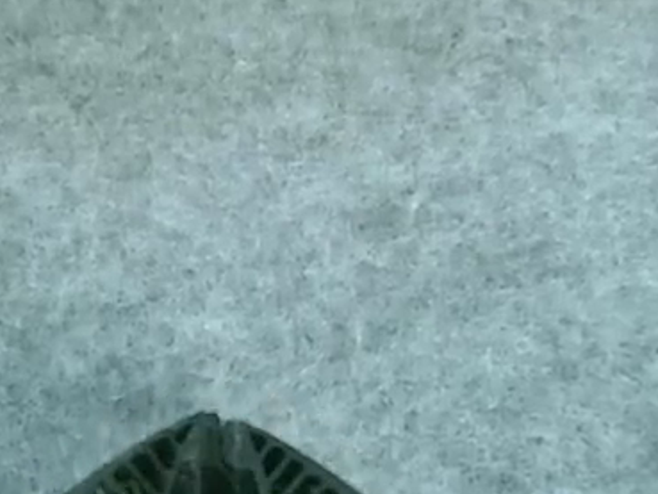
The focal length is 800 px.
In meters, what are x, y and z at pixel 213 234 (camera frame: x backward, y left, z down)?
(-0.175, 0.025, -0.003)

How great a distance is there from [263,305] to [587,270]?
6.8 centimetres

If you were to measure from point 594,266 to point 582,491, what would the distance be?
1.81 inches

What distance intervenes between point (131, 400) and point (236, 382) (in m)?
0.022

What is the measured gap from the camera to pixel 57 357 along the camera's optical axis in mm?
165

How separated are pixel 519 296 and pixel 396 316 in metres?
0.026

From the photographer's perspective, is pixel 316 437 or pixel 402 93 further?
pixel 402 93

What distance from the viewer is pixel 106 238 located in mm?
175

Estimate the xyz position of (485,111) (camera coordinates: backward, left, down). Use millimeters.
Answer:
(-185, -35, -30)

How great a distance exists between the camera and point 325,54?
19.1 centimetres

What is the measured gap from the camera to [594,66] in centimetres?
18.9

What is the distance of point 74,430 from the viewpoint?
0.159 metres

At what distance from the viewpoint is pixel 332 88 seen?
18.7 centimetres

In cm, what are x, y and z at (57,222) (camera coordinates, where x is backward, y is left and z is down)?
(-17.6, 6.0, -0.6)

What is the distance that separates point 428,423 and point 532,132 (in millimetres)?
69

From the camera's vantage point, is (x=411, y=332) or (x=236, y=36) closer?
(x=411, y=332)

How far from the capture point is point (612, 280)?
17.0 cm

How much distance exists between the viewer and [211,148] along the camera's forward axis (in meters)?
0.182

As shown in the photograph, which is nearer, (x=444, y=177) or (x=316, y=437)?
(x=316, y=437)

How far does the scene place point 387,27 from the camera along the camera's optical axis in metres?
0.193
